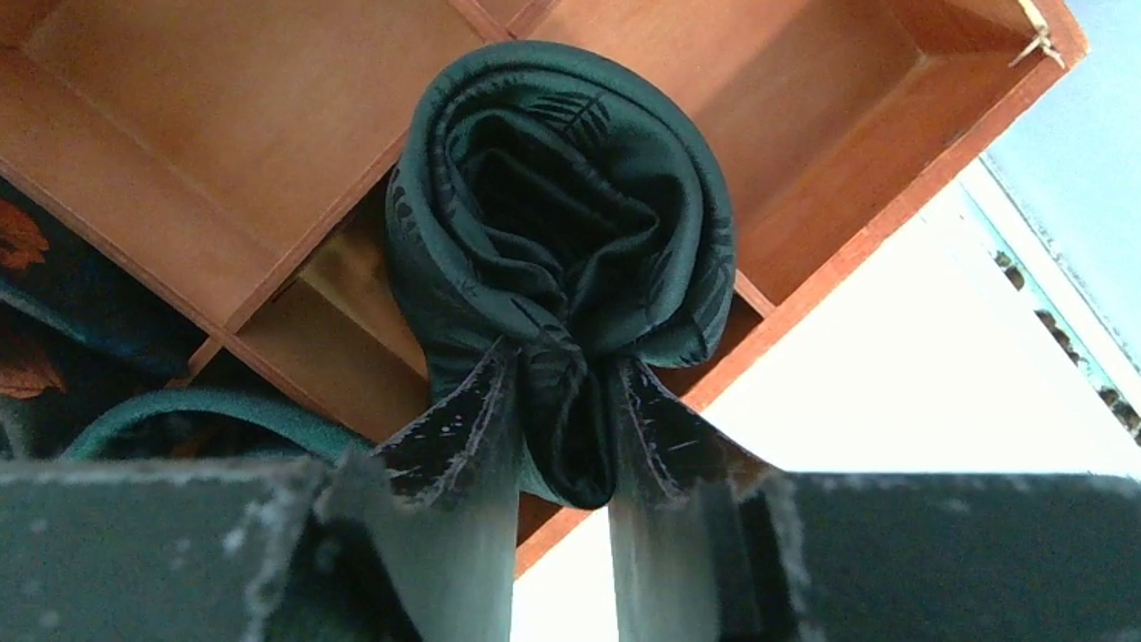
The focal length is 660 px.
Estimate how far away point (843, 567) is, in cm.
3.1
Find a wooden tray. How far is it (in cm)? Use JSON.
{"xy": [177, 59], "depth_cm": 16.3}
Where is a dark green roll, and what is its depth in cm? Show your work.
Position in the image: (561, 235)
Edge pixels: (404, 154), (696, 363)
Apparent size = sqrt((696 - 404)**2 + (363 - 154)**2) = 359 px
True size ~ 6.9 cm
Distance from the camera = focal length * true size / apparent size = 660 * 6.9 / 359 = 12.7 cm
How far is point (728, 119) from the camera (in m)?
0.18
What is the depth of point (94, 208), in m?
0.14
